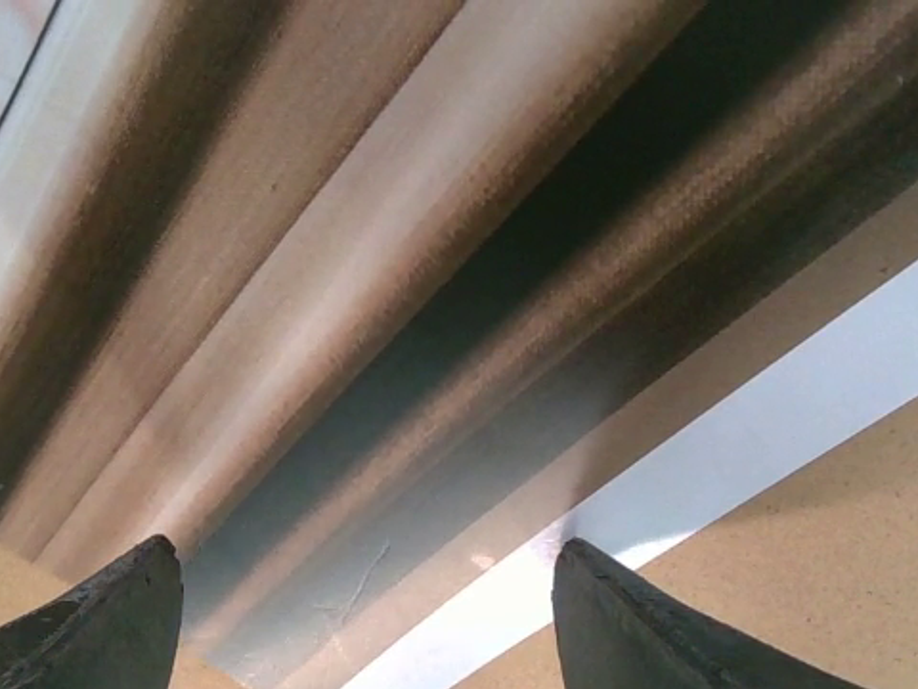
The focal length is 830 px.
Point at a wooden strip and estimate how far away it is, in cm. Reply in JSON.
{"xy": [526, 67], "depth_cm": 11.2}
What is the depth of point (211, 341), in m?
0.152
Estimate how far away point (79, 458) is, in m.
0.180
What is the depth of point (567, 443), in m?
0.140
